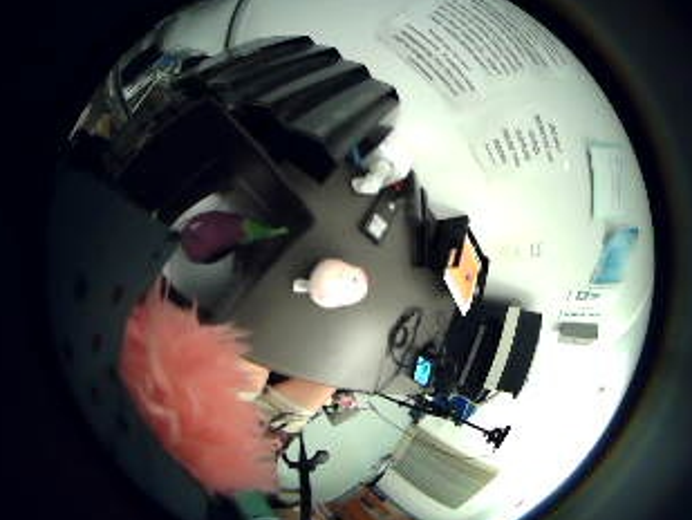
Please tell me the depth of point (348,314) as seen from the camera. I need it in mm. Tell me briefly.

Somewhere near 462 millimeters.

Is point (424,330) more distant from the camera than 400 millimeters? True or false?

True.

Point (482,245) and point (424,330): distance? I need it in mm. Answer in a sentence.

They're about 459 millimeters apart.

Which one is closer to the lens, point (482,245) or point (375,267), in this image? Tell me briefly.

point (375,267)

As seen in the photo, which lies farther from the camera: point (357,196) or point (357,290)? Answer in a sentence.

Point (357,196), it's more distant.

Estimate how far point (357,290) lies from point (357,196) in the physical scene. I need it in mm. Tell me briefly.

Approximately 277 millimeters.

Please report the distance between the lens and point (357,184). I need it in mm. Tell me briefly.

445 millimeters, roughly.

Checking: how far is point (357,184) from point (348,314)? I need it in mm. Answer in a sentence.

I'd say 365 millimeters.

